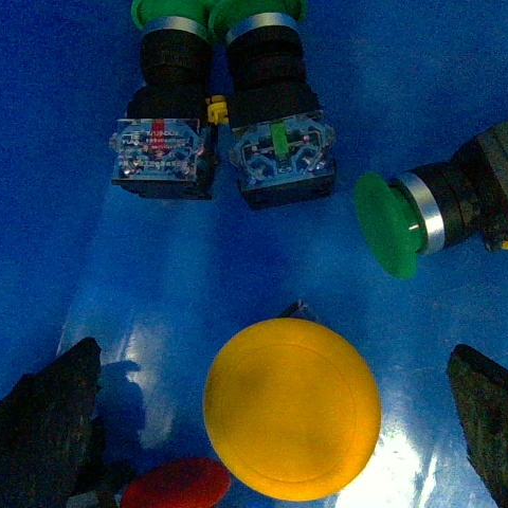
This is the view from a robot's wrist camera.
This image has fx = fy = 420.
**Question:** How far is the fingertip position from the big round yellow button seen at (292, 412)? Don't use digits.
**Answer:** Two centimetres

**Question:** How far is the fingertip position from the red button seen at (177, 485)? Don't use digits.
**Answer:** Seven centimetres

